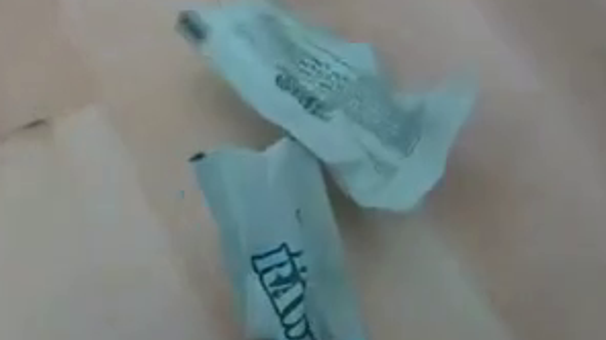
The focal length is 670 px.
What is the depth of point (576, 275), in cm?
12.6
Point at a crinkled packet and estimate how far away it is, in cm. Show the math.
Position in the image: (310, 78)
Edges: (200, 52), (446, 155)
Span in pixels = √((446 − 200)² + (155 − 52)²) = 267 px
Physical span ≈ 5.0 cm
Depth = focal length × physical span / span in pixels = 670 × 5.0 / 267 = 12.5 cm
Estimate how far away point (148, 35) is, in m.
0.136
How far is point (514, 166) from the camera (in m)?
0.134
